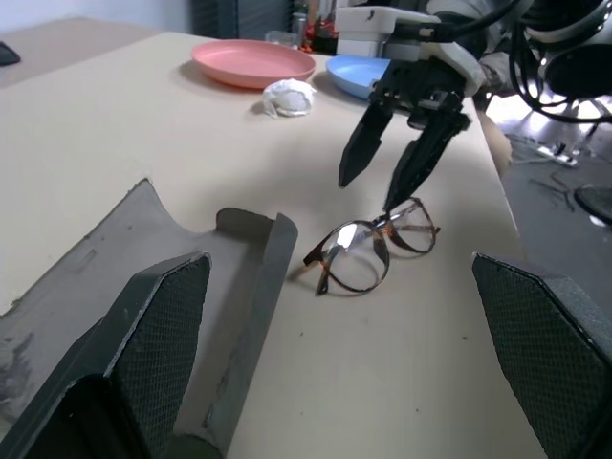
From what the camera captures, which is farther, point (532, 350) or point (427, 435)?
point (427, 435)

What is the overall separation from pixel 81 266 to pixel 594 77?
41.2cm

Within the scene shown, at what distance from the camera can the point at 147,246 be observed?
9.72 inches

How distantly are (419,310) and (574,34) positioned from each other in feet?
0.862

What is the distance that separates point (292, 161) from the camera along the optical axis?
37.9 centimetres

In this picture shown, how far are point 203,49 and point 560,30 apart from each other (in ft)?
1.706

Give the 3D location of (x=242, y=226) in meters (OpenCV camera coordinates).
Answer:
(-0.045, -0.003, 0.261)

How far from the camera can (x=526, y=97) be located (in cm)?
36.5

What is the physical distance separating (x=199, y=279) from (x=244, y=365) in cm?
9.0

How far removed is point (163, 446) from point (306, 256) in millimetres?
194

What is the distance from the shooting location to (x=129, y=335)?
61 mm

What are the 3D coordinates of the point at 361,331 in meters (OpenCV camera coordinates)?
(0.032, 0.060, 0.224)

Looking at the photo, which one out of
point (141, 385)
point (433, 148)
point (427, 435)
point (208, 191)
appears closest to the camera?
point (141, 385)

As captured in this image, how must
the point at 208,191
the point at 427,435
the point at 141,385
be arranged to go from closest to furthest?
the point at 141,385
the point at 427,435
the point at 208,191

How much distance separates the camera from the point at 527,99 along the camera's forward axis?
1.205 ft

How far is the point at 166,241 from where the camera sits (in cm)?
26.1

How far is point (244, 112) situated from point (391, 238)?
10.94 inches

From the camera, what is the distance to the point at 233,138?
410mm

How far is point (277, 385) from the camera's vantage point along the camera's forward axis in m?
0.192

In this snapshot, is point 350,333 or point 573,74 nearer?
point 350,333

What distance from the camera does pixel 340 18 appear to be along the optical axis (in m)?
0.191

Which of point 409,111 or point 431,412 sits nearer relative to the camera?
point 431,412

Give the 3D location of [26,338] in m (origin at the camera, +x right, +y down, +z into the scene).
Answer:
(-0.132, 0.051, 0.173)
